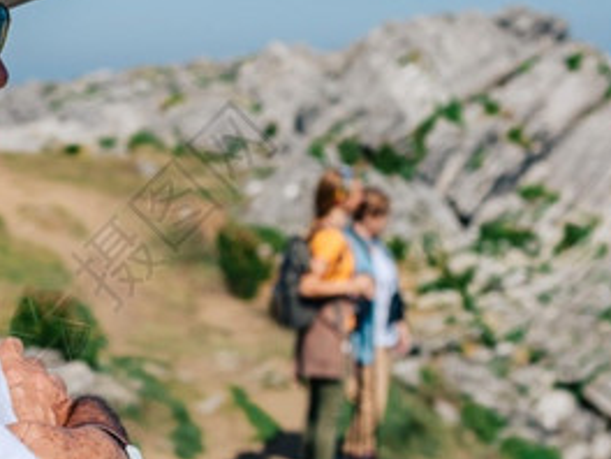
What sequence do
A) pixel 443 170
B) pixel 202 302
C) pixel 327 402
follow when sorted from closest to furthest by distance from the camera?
pixel 327 402 → pixel 202 302 → pixel 443 170

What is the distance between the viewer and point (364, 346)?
8.40 metres

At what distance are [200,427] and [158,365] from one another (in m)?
1.54

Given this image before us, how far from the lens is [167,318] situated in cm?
1396

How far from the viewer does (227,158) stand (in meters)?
14.6

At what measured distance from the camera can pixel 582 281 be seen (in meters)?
18.5

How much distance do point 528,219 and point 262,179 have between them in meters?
5.04

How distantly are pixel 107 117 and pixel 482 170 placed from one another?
8515 millimetres

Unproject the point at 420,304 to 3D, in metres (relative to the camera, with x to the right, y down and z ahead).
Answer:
(1.72, 1.15, 17.03)

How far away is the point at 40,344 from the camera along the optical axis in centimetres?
790

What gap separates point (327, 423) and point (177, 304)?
697 cm

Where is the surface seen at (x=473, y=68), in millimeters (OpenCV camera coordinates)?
(3540, -3455, 24116)

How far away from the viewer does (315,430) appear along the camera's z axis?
314 inches

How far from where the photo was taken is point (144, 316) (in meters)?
13.8

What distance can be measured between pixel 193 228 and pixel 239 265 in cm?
97

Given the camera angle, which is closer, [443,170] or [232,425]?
[232,425]

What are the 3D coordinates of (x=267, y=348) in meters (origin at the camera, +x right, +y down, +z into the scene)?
(-0.47, 1.46, 13.30)

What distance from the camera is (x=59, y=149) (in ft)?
72.8

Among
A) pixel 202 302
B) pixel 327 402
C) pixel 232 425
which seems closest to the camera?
pixel 327 402

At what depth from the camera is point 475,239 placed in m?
20.3

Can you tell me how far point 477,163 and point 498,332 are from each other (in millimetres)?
6004

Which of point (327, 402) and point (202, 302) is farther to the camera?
point (202, 302)

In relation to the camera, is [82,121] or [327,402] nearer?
[327,402]
